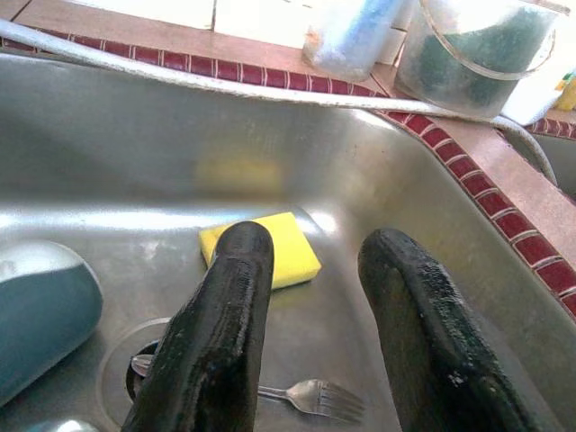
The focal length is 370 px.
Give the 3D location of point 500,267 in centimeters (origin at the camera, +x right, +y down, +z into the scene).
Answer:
(13.1, 3.3, 22.4)

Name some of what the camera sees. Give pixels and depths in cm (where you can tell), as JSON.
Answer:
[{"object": "fork", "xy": [310, 396], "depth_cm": 26.7}, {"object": "yellow sponge", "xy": [280, 247]}]

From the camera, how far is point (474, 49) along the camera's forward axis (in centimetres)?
27.0

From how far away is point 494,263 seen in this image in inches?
9.00

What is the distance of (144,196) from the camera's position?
32.0 cm

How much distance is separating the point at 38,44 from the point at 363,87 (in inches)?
9.42

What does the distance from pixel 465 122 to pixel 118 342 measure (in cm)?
33.8

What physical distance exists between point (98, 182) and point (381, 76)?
0.26 m

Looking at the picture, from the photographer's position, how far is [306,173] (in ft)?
1.12

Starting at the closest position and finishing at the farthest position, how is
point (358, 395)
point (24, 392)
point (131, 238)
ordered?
point (24, 392), point (358, 395), point (131, 238)

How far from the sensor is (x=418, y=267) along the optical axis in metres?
0.08

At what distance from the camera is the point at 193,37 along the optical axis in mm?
299

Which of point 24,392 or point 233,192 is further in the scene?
point 233,192

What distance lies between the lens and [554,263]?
0.674ft

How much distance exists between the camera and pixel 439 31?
0.897 feet

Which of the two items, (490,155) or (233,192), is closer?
(490,155)

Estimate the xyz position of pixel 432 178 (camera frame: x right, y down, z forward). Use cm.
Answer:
(11.0, -2.9, 28.2)

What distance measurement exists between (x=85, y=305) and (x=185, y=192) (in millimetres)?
137
